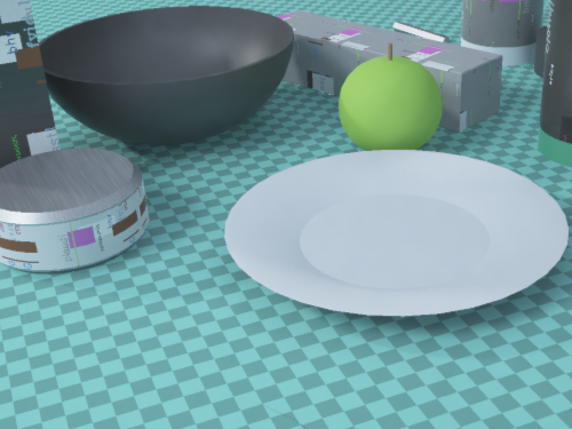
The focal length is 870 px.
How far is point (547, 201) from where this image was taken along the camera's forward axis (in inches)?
17.70

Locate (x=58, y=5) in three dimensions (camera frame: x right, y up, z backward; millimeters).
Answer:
(-236, 218, -927)

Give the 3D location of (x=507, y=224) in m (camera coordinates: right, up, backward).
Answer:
(0.114, -0.005, -0.443)

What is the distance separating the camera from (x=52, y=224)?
1.401 feet

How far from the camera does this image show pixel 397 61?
52.4 cm

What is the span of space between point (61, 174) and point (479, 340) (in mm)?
235

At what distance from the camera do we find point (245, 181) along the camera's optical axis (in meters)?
0.53

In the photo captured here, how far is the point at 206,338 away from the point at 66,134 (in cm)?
27.3

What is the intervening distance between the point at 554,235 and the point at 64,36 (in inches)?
14.75

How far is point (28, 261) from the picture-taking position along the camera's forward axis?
17.23 inches

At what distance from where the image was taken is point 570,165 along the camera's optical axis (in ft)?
1.70

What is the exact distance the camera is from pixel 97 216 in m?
0.43

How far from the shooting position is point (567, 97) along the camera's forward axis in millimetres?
501
